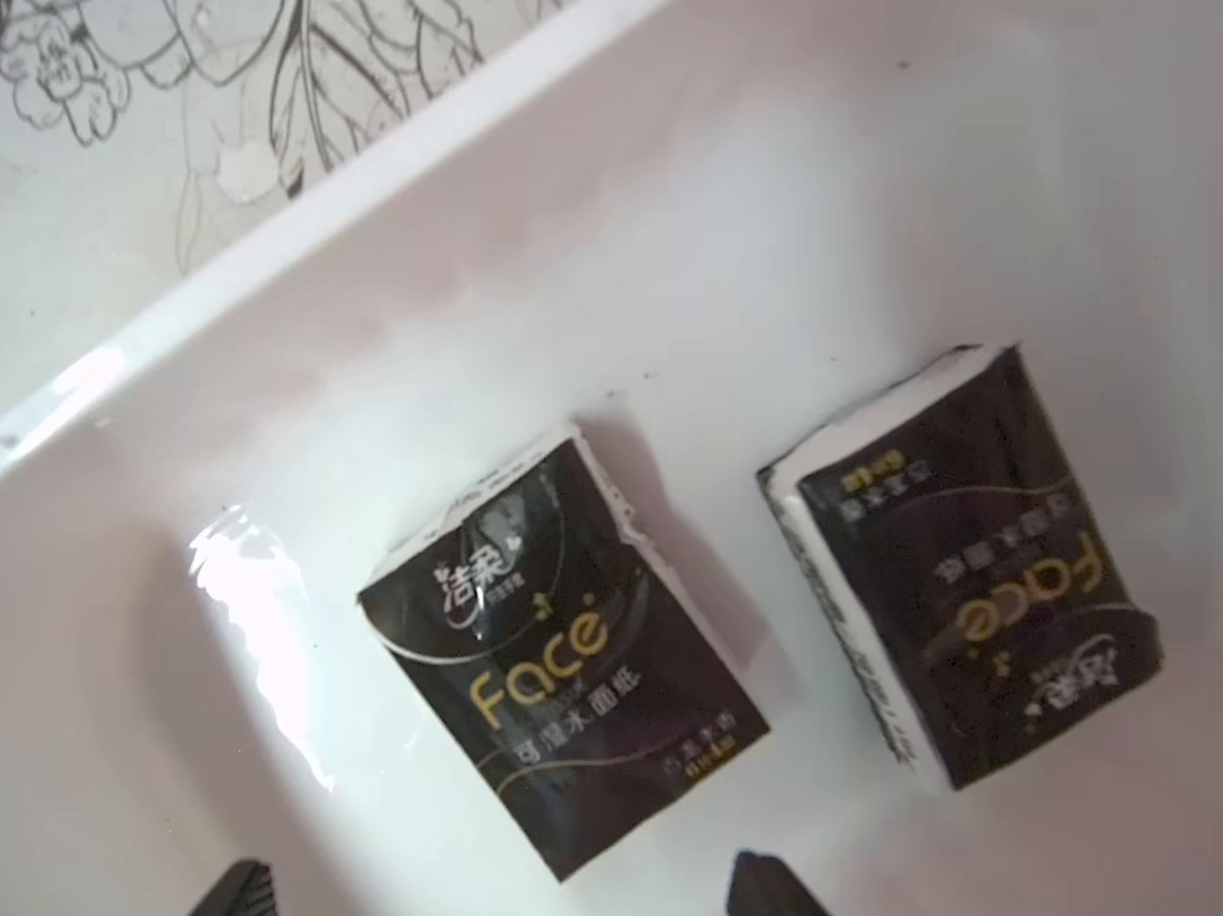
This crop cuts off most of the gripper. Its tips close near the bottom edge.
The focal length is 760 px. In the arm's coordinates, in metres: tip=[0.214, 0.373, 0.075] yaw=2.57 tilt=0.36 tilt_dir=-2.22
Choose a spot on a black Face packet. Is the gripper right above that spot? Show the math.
Black Face packet: at (528, 611)
Spot straight below the gripper: (504, 755)
Gap right in the picture ≈ 0.003 m
Gap up in the picture ≈ 0.025 m
Picture right, in the arm's axes = (cos(yaw), sin(yaw)) = (cos(2.57), sin(2.57)) = (-0.841, 0.541)
Picture up, in the arm's axes = (-sin(yaw), cos(yaw)) = (-0.541, -0.841)
Move = gap right * picture right + gap up * picture up = 0.003 * (-0.841, 0.541) + 0.025 * (-0.541, -0.841) = (-0.016, -0.019) m
New position = tip + move = (0.214, 0.373) + (-0.016, -0.019) = (0.198, 0.354) m
Length of the move = sqrt((-0.016)^2 + (-0.019)^2) = 0.025 m
Lined up (within 0.02 m)? 0.025 >= 0.02, so no
